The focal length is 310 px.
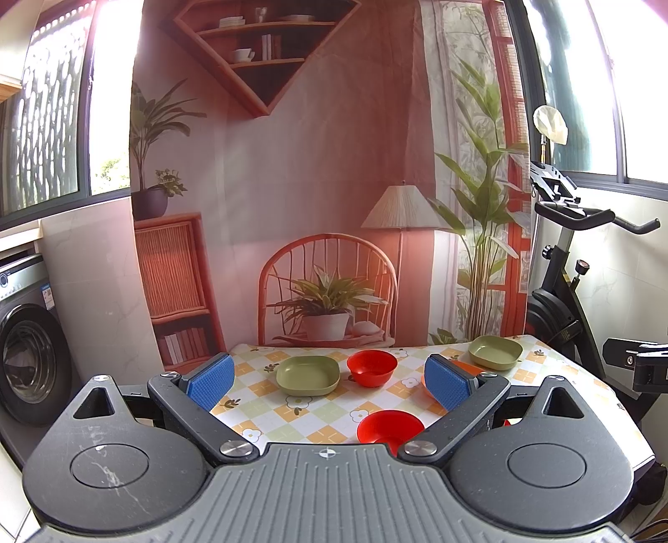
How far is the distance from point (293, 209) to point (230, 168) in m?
0.22

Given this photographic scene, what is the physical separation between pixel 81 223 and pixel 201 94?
79.8 cm

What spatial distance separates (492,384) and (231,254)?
88.3 centimetres

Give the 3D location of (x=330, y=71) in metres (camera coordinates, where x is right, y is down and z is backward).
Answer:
(0.010, -0.597, -0.747)

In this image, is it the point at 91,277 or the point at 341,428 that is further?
the point at 91,277

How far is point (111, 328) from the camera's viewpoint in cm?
119.2

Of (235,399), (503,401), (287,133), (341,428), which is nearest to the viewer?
(503,401)

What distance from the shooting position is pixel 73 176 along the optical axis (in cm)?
102.7

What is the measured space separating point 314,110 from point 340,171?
0.636 ft

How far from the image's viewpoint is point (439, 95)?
2.541 feet

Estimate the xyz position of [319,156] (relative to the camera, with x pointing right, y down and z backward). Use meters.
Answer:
(-0.022, -0.347, -0.822)

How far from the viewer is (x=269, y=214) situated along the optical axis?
34.15 inches

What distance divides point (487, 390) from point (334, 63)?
36.56 inches

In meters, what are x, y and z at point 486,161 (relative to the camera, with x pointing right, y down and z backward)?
(0.497, -0.374, -0.834)

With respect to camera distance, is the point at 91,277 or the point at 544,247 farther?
the point at 91,277

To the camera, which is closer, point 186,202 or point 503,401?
point 503,401

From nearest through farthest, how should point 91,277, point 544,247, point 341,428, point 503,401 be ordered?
point 503,401 < point 341,428 < point 544,247 < point 91,277

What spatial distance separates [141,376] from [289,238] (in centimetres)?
101.2

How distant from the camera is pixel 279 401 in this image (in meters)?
0.65

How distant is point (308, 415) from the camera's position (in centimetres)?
60.1

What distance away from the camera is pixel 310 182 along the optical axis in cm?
84.5

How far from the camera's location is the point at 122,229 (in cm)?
108.0

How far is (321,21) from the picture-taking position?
0.69 m
